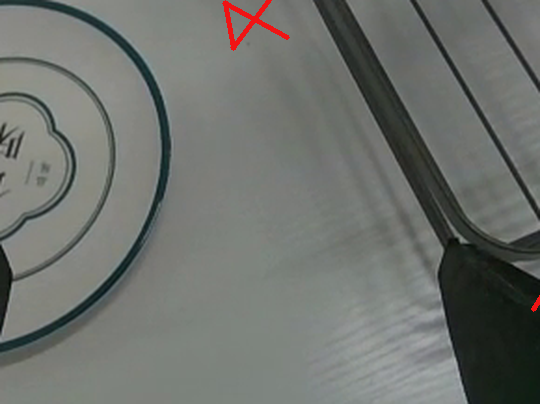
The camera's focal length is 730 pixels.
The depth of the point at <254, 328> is 13 inches.
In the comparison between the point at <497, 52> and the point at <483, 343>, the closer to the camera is the point at <483, 343>.
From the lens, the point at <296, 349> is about 12 inches away.
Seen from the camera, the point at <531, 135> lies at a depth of 13 inches.
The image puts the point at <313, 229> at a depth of 13 inches.
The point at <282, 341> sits 13 inches from the camera.
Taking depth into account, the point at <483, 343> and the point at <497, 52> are 10 inches apart.
